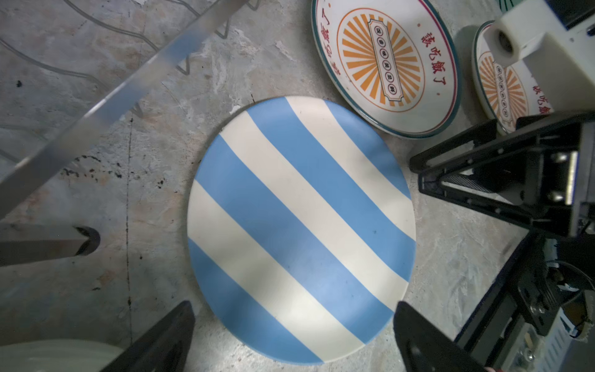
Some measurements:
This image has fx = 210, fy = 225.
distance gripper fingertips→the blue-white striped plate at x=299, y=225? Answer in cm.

about 8.7 cm

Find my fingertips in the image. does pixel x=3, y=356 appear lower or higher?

lower

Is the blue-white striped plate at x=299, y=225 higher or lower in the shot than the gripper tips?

higher

